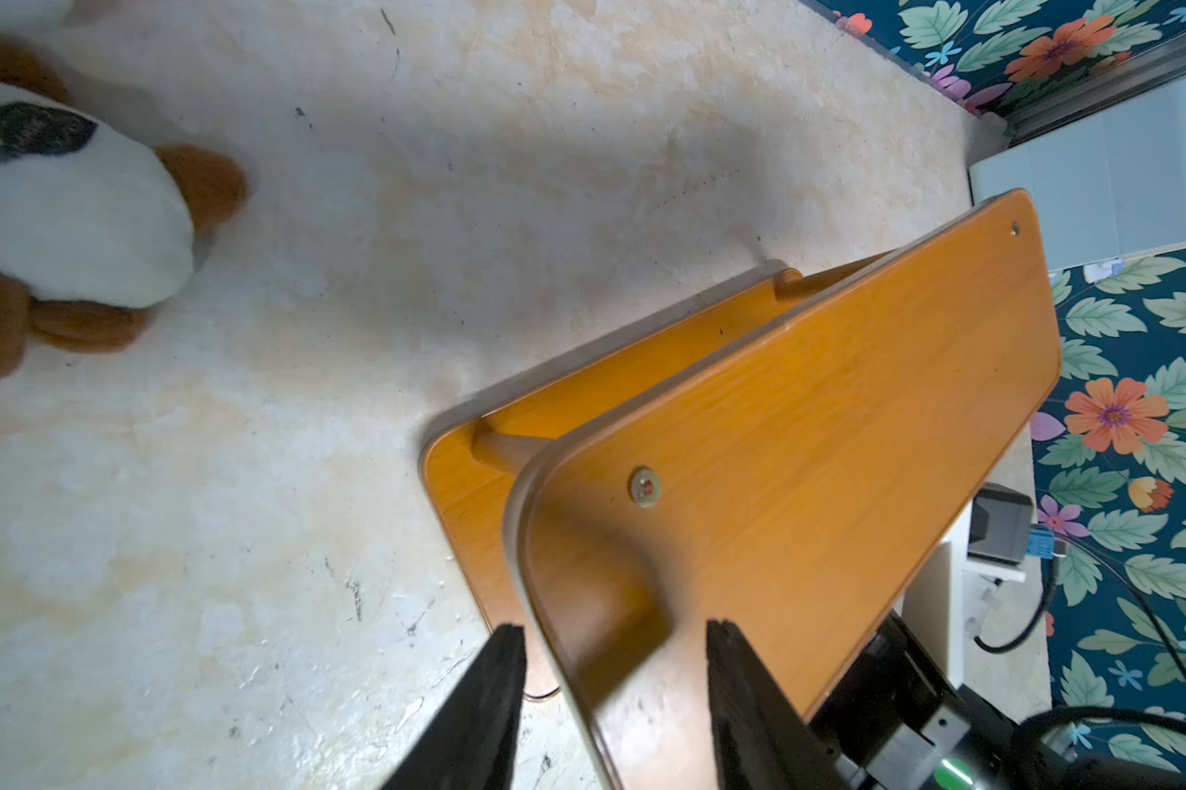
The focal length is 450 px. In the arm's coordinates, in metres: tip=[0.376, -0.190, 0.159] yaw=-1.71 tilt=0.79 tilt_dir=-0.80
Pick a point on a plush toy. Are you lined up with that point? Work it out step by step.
Plush toy: at (104, 204)
Spot straight below the gripper: (623, 644)
Offset right in the picture ≈ -0.120 m
Offset up in the picture ≈ 0.109 m
Picture right, in the arm's axes = (cos(yaw), sin(yaw)) = (cos(-1.71), sin(-1.71)) = (-0.139, -0.990)
Picture up, in the arm's axes = (-sin(yaw), cos(yaw)) = (0.990, -0.139)
Move = offset right × picture right + offset up × picture up = -0.120 × (-0.139, -0.990) + 0.109 × (0.990, -0.139) = (0.125, 0.104) m
Goal = tip + move = (0.376, -0.190) + (0.125, 0.104) = (0.501, -0.086) m
Distance to move = √(0.125² + 0.104²) = 0.163 m
Lined up (within 0.02 m)? 0.163 ≥ 0.02, so no
